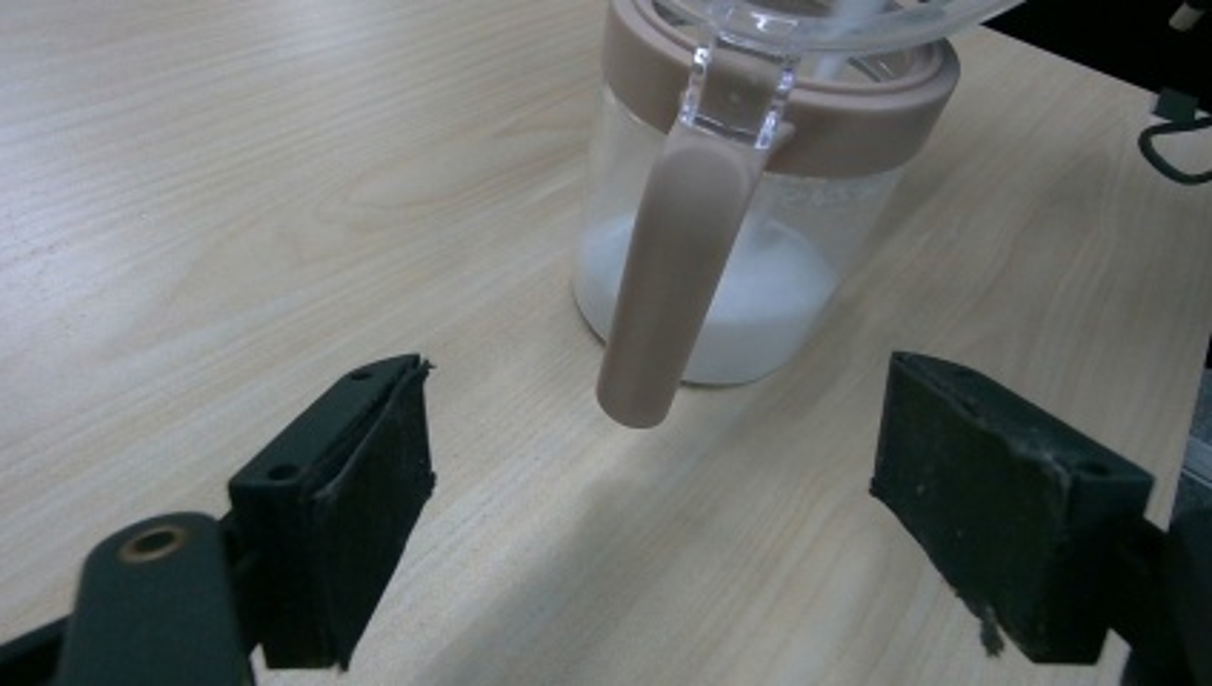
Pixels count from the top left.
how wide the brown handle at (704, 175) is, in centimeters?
1.7 cm

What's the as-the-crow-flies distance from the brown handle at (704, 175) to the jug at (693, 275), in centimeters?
1.8 cm

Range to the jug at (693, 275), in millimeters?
111 mm

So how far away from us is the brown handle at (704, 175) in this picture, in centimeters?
10.2 cm

